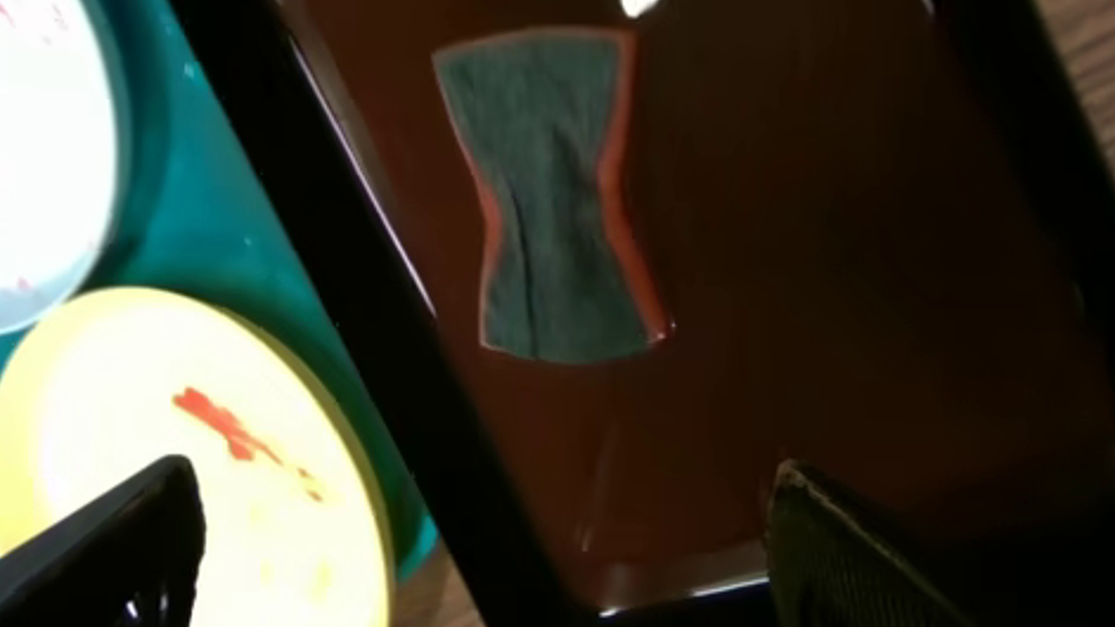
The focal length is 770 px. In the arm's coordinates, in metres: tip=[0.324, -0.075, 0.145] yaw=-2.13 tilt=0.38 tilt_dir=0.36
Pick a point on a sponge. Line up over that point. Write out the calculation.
Sponge: at (555, 202)
Where the gripper would land: (618, 261)
Gap right in the picture ≈ -0.017 m
Gap up in the picture ≈ 0.016 m
Picture right, in the arm's axes = (cos(yaw), sin(yaw)) = (cos(-2.13), sin(-2.13)) = (-0.531, -0.848)
Picture up, in the arm's axes = (-sin(yaw), cos(yaw)) = (0.848, -0.531)
Move = gap right · picture right + gap up · picture up = -0.017 · (-0.531, -0.848) + 0.016 · (0.848, -0.531) = (0.023, 0.006) m
New position = tip + move = (0.324, -0.075) + (0.023, 0.006) = (0.347, -0.069) m
Length of the move = √(0.023² + 0.006²) = 0.024 m
Lined up before moving (within 0.02 m)? 0.024 ≥ 0.02, so no
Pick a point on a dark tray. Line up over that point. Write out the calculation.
Dark tray: at (867, 152)
Where the gripper would land: (618, 261)
Gap right in the picture ≈ 0.061 m
Gap up in the picture ≈ 0.030 m
Picture right, in the arm's axes = (cos(yaw), sin(yaw)) = (cos(-2.13), sin(-2.13)) = (-0.531, -0.848)
Picture up, in the arm's axes = (-sin(yaw), cos(yaw)) = (0.848, -0.531)
Move = gap right · picture right + gap up · picture up = 0.061 · (-0.531, -0.848) + 0.030 · (0.848, -0.531) = (-0.007, -0.068) m
New position = tip + move = (0.324, -0.075) + (-0.007, -0.068) = (0.317, -0.143) m
Length of the move = √((-0.007)² + (-0.068)²) = 0.068 m
Lined up before moving (within 0.02 m)? 0.068 ≥ 0.02, so no
